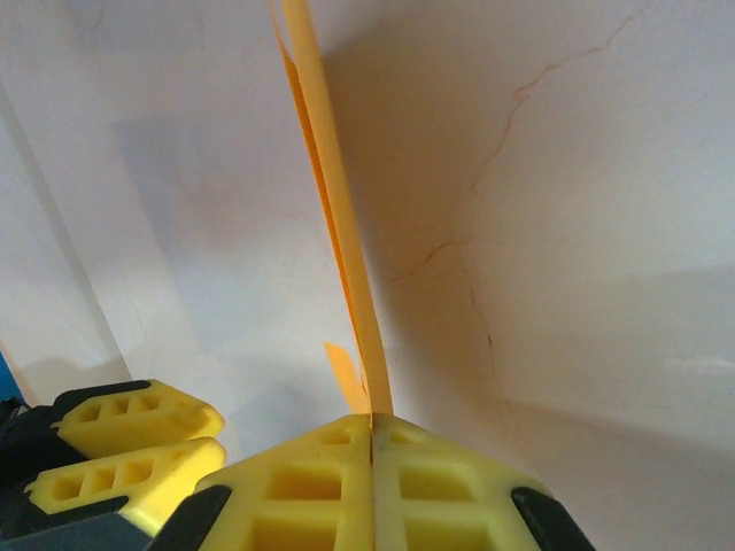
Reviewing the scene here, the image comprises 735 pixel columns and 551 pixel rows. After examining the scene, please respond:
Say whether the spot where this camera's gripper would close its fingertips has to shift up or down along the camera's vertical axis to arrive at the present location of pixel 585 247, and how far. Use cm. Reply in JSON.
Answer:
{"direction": "up", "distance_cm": 4.1}

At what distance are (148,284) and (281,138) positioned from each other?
0.298 meters

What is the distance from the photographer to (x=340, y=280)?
197 mm

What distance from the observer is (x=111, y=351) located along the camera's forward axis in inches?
27.51

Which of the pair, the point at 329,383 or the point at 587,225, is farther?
the point at 329,383

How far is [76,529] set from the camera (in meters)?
0.151

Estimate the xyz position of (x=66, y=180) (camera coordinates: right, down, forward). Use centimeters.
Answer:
(-35.5, -11.2, 53.0)

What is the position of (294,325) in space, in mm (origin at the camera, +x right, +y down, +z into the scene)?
(-38, 27, 243)

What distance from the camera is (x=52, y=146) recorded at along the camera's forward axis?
51.8cm

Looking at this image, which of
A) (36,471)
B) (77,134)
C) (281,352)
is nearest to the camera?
(36,471)

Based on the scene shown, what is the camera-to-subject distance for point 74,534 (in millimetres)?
151

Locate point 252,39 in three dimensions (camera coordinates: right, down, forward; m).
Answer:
(-0.046, -0.097, 0.183)

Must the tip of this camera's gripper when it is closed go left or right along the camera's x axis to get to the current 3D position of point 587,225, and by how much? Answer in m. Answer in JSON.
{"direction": "right", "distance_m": 0.055}

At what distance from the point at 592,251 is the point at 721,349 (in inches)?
1.38

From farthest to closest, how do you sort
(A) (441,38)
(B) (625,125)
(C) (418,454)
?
(A) (441,38) > (B) (625,125) > (C) (418,454)

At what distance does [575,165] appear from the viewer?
11.0cm

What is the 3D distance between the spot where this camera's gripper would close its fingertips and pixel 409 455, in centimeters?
2.2

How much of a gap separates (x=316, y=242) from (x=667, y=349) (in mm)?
137

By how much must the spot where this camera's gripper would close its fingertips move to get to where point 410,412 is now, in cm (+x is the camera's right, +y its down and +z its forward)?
(1.8, 2.6, 10.1)

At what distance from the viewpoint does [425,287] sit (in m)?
0.162

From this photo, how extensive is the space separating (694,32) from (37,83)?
0.571 meters

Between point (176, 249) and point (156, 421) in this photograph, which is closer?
point (156, 421)

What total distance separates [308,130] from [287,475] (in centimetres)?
13.9

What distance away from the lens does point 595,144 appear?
4.14 inches

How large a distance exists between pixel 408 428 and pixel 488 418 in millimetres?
91

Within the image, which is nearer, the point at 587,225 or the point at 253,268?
the point at 587,225

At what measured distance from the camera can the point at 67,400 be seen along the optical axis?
198 millimetres
